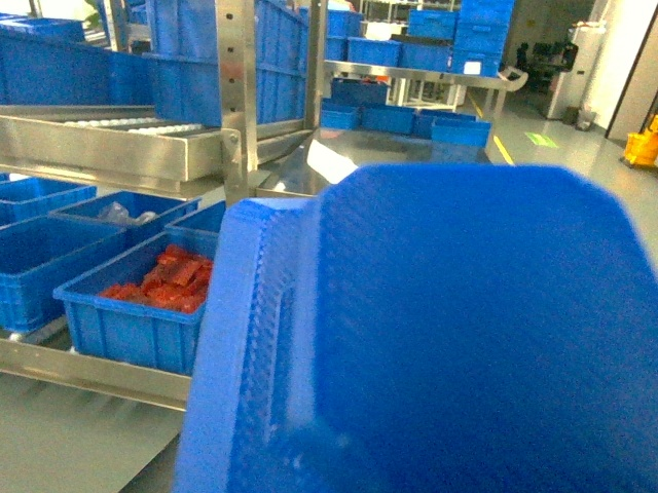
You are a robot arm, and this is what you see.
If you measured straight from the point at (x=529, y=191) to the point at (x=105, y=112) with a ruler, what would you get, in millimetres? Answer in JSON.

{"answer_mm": 1287}

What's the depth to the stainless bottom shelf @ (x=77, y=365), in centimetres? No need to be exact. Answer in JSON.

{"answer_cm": 96}

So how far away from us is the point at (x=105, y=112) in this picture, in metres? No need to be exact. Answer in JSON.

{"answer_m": 1.11}

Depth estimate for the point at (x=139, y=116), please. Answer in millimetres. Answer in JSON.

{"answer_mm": 1234}

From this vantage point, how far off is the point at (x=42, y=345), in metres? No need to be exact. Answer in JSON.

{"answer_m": 1.04}

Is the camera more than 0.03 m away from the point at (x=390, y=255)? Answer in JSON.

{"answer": true}

